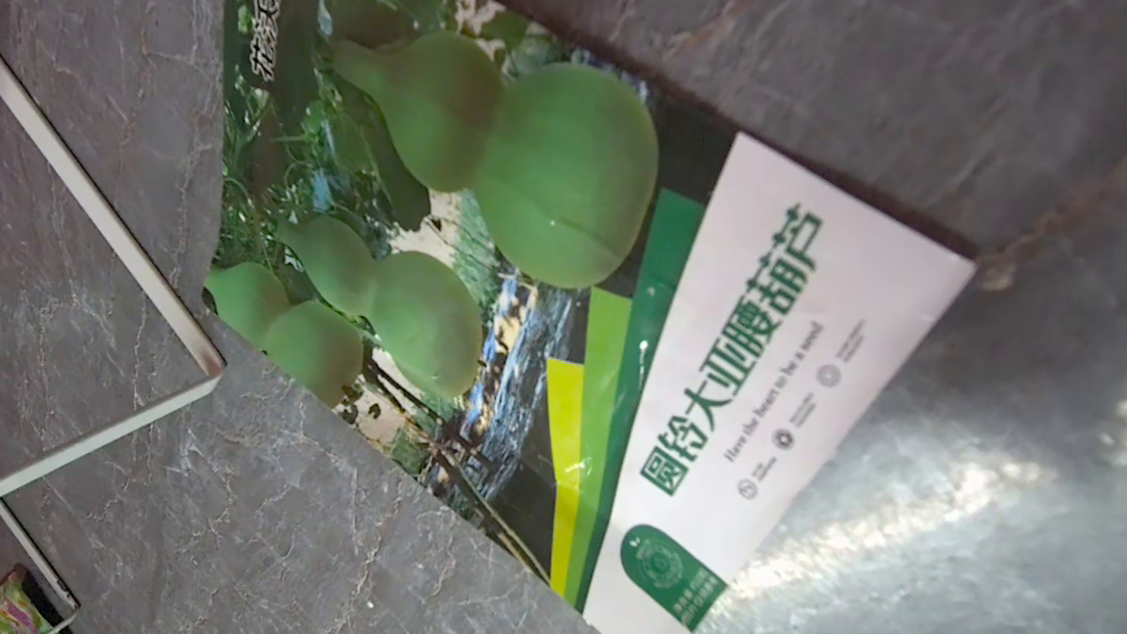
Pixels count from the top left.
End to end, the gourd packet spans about 17.6 centimetres.
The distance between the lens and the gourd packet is 15.2 centimetres.
